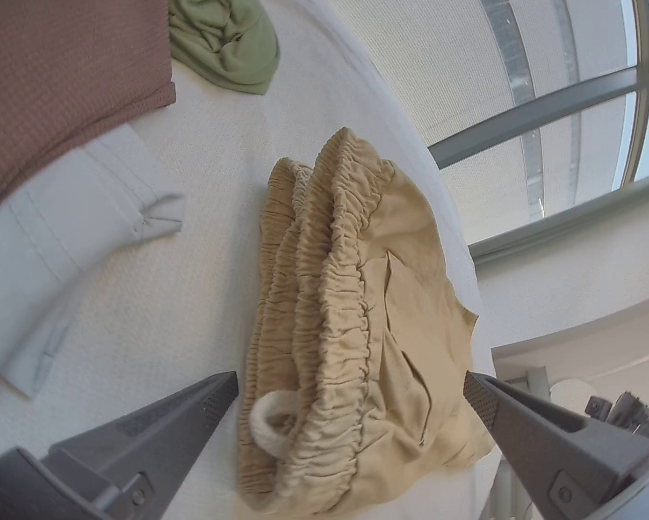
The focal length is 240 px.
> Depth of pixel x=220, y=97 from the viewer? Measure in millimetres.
125
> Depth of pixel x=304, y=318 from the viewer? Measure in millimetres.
80
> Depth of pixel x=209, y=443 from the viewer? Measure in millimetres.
71
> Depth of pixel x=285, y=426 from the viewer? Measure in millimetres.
72
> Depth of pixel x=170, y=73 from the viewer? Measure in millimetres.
87
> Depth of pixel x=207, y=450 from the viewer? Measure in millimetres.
68
